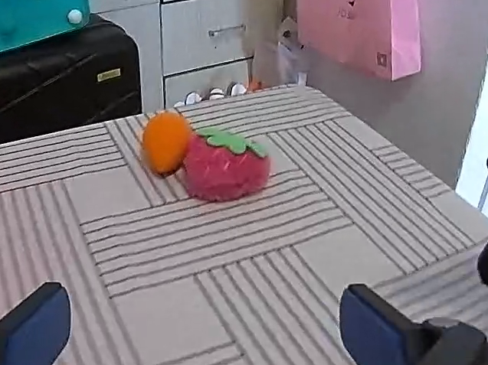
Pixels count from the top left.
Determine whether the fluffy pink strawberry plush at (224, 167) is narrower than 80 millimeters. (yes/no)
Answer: yes
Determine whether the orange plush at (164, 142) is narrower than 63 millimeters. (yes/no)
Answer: yes
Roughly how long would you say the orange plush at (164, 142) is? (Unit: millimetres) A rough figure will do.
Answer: 51 millimeters
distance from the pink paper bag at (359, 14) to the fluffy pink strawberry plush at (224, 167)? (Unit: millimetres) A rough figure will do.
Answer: 754 millimeters
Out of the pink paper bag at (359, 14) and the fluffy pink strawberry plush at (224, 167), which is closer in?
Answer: the fluffy pink strawberry plush
